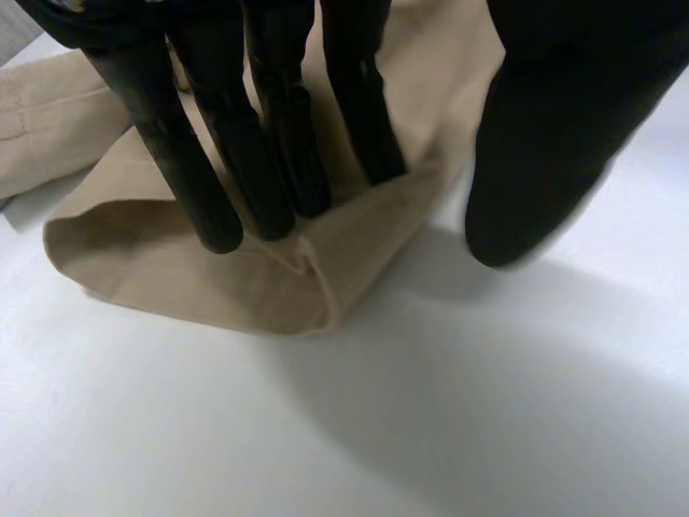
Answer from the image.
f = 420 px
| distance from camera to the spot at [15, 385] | 195 millimetres |
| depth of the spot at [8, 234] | 265 millimetres |
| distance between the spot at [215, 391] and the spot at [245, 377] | 14 millimetres |
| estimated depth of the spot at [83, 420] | 180 millimetres |
